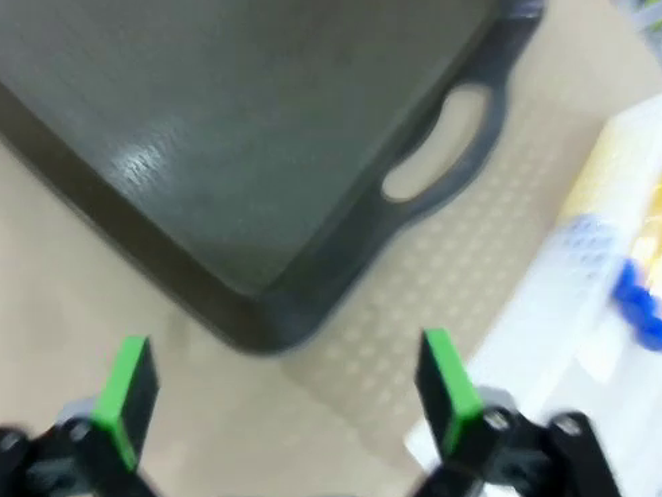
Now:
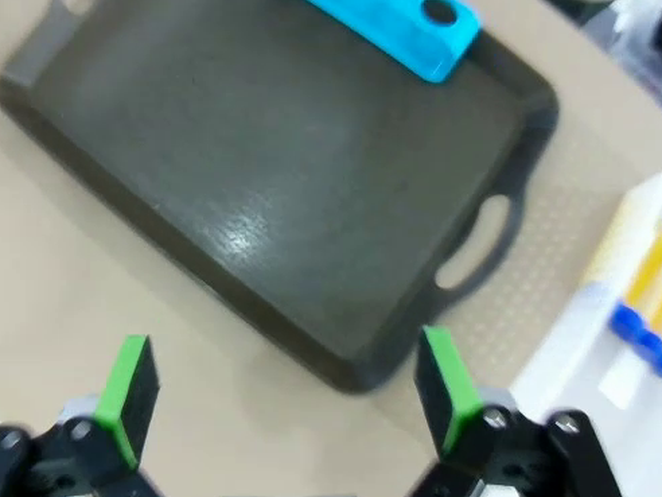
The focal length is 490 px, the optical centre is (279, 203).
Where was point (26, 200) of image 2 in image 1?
out of view
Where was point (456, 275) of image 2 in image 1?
[412, 185]
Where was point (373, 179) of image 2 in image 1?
[301, 44]
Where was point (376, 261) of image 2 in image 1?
[298, 156]
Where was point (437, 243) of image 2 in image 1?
[386, 140]
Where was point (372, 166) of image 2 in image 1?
[301, 27]
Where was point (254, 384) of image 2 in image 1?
[112, 329]
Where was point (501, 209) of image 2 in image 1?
[471, 106]
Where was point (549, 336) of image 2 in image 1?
[524, 282]
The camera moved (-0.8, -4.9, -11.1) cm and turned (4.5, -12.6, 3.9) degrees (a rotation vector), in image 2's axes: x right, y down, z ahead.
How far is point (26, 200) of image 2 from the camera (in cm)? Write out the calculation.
Match in image 1: out of view, so can't triangulate
Estimated depth ≈ 36.7 cm
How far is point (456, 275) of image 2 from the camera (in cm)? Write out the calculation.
Match in image 1: (412, 185)
Lens distortion: too large to triangulate
Estimated depth ≈ 33.8 cm
